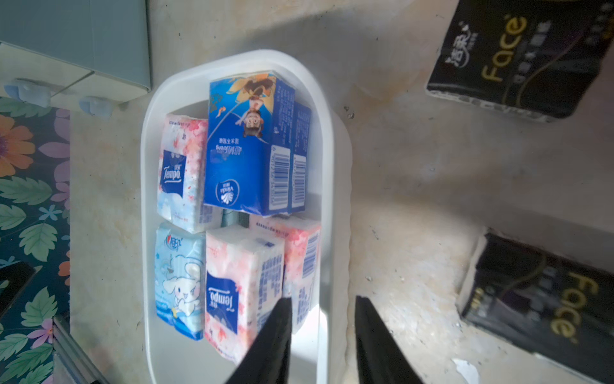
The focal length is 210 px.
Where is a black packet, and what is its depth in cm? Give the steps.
Position in the image: (538, 299)
Edges: (530, 352), (564, 258)
Apparent size = sqrt((564 - 530)^2 + (352 - 258)^2) = 100 px
True size: about 4.3 cm
Depth = focal length * true size / apparent size = 210 * 4.3 / 100 = 9.0 cm
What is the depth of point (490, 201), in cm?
12.2
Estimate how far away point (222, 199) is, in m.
0.126
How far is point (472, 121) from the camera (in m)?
0.124
